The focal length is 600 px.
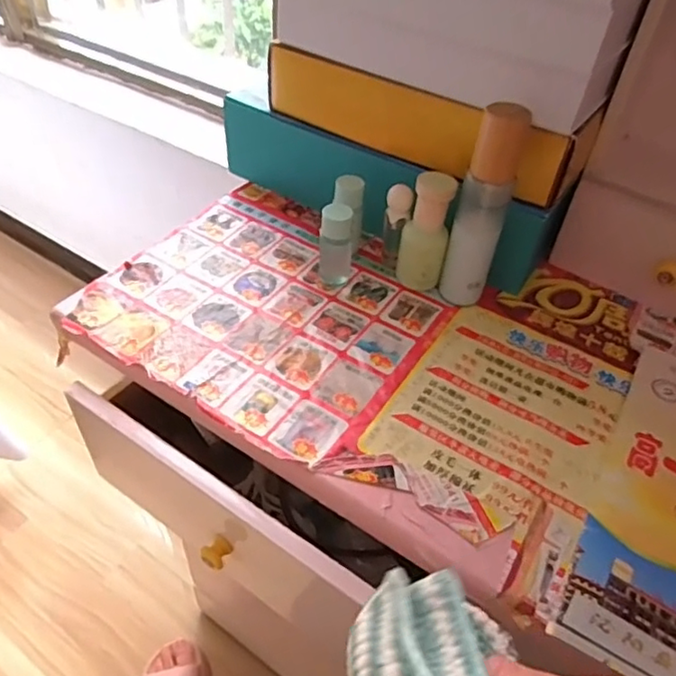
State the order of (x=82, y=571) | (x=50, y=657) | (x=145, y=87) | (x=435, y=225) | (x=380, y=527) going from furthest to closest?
(x=145, y=87), (x=82, y=571), (x=50, y=657), (x=435, y=225), (x=380, y=527)

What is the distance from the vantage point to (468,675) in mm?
214

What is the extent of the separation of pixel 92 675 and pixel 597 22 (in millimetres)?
1097

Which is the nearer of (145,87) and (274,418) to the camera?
(274,418)

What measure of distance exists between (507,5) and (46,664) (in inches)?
43.92

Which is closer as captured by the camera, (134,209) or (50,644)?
(50,644)

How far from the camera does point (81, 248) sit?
61.39 inches

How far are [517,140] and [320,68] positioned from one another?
0.785 ft

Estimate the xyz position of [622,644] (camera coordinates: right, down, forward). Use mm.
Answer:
(165, 178, 345)

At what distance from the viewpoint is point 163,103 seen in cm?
118.8

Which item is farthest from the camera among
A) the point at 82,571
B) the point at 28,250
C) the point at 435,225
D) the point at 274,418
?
the point at 28,250

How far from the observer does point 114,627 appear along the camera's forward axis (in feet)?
3.33

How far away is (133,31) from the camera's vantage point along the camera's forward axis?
52.16 inches

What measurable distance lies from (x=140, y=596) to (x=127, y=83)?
1.01m

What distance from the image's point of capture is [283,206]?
656 mm

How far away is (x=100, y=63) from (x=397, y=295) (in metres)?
1.09

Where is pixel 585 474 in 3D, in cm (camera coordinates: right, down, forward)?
(18.1, 10.0, 43.5)

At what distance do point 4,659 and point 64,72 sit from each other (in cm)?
114.4

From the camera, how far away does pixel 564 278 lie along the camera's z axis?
24.07 inches

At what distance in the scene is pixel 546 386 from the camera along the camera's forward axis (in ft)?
1.62

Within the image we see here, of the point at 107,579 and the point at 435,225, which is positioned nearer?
the point at 435,225

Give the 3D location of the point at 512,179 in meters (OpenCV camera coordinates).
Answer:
(0.139, -0.126, 0.473)

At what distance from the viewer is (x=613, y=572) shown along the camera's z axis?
0.38 metres
